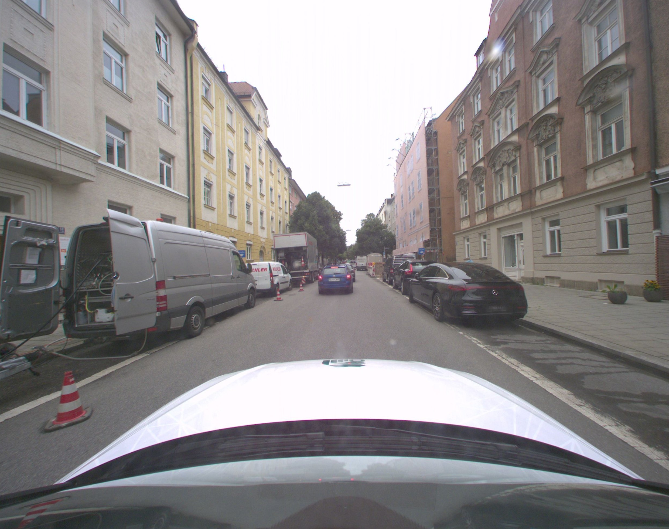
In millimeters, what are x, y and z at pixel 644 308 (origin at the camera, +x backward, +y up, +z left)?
(-6569, -1101, -7987)

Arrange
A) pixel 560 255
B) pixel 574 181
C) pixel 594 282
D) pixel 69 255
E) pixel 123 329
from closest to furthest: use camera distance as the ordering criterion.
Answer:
pixel 123 329, pixel 69 255, pixel 594 282, pixel 574 181, pixel 560 255

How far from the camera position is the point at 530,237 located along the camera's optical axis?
1314cm

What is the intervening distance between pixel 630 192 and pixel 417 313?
814 centimetres

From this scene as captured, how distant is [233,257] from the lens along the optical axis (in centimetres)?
852

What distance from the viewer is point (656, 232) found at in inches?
298

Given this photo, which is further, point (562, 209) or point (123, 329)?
point (562, 209)

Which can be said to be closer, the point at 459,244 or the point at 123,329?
the point at 123,329

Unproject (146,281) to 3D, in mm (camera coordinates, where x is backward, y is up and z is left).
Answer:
(-4752, -290, 3344)

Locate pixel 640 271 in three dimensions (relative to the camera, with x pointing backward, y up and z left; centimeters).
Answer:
(-814, -22, -977)

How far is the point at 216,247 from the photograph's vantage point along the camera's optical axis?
754 centimetres

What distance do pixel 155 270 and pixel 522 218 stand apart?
16174mm

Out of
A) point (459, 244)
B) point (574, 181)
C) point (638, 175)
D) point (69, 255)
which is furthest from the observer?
point (459, 244)

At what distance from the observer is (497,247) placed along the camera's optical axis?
1627 centimetres

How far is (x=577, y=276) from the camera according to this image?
1043 cm

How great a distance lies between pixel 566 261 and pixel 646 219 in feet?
11.0

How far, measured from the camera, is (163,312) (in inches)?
203

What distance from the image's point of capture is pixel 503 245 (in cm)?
1597

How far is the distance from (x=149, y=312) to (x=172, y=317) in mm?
593

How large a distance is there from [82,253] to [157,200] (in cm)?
1006

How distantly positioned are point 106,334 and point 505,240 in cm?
1873

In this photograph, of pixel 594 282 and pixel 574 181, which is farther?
pixel 574 181

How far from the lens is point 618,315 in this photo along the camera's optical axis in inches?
242
